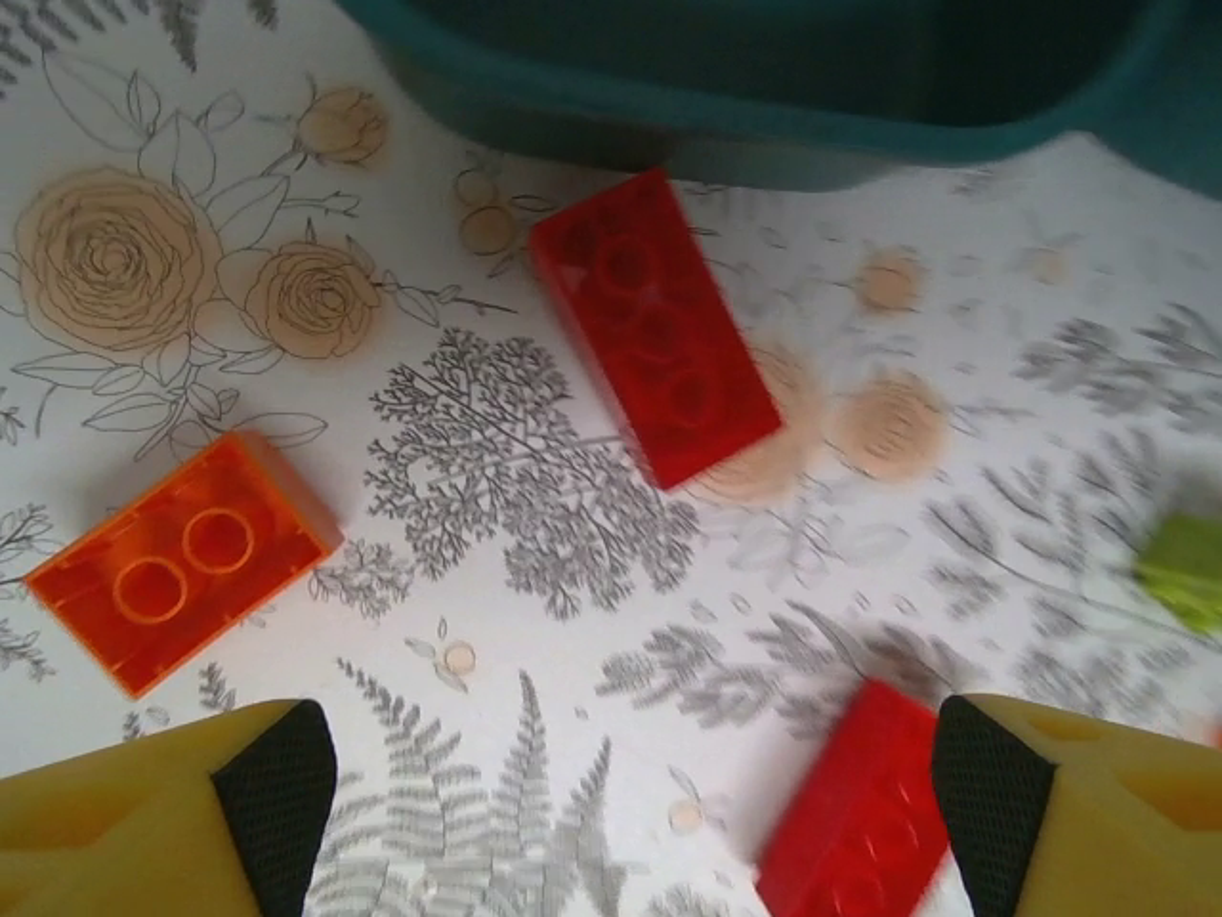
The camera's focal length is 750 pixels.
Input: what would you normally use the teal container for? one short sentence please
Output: it's normally used for holding or storing things.
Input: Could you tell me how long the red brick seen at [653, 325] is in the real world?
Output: 6.3 cm
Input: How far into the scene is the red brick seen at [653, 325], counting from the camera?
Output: 16.2 cm
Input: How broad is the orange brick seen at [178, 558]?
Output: 3.0 cm
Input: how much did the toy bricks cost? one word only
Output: unknown
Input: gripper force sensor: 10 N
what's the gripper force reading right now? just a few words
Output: it's 10 N
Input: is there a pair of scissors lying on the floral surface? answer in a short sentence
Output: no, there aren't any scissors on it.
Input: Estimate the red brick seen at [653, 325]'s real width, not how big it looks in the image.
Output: 3.3 cm
